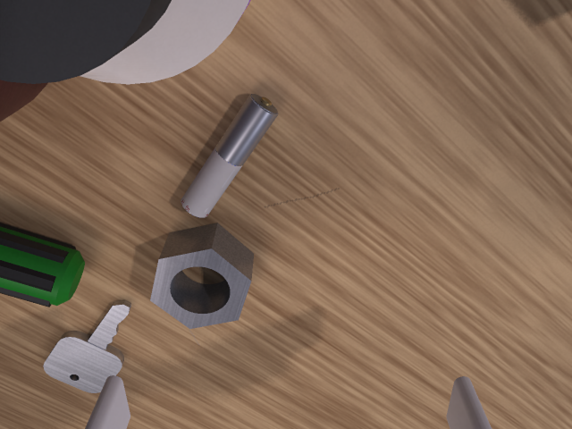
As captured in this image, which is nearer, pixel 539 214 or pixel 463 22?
pixel 463 22

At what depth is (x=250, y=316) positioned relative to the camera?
195 millimetres

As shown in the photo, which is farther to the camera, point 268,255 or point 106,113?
point 268,255

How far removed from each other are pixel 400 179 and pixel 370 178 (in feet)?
0.034

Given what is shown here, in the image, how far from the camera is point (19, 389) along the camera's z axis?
21.5 cm

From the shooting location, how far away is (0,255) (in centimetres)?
15.7

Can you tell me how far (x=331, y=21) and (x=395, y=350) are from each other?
0.447 feet

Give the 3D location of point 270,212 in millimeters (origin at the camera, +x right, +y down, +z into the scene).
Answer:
(-6, -1, 170)

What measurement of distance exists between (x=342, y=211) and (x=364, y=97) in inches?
1.62

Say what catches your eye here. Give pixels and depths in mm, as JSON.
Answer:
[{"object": "key", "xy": [88, 353], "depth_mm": 199}, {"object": "nut", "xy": [193, 294], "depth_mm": 179}, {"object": "battery", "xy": [229, 155], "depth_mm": 148}]

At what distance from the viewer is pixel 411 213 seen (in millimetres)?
171

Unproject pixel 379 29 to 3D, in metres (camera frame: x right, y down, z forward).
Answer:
(0.027, -0.054, 0.140)

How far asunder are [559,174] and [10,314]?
214 millimetres

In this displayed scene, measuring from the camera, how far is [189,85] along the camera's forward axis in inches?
5.82

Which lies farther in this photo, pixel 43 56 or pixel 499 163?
pixel 499 163

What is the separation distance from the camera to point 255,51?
0.143 m

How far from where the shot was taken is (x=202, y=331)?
0.198 meters

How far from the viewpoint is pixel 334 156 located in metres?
0.160
